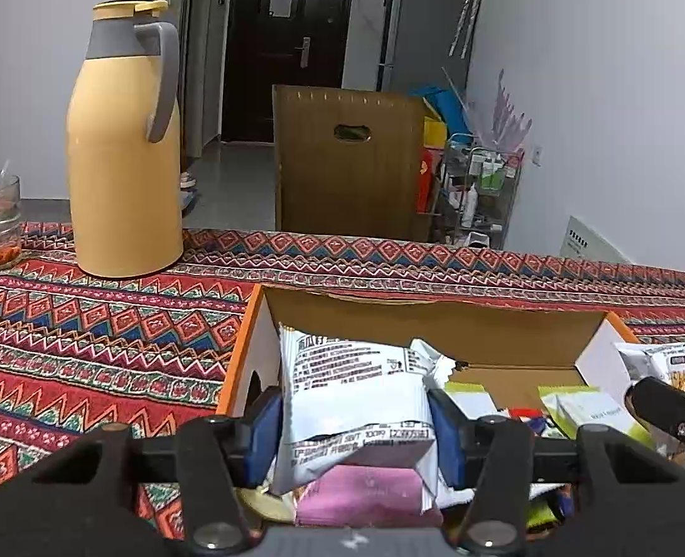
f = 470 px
what is distance of the surface at (51, 10) to the camera
about 2.04 m

what is distance of the surface at (387, 151) to the camera
about 1.15 m

what is distance of the surface at (363, 105) to the camera
about 1.13 m

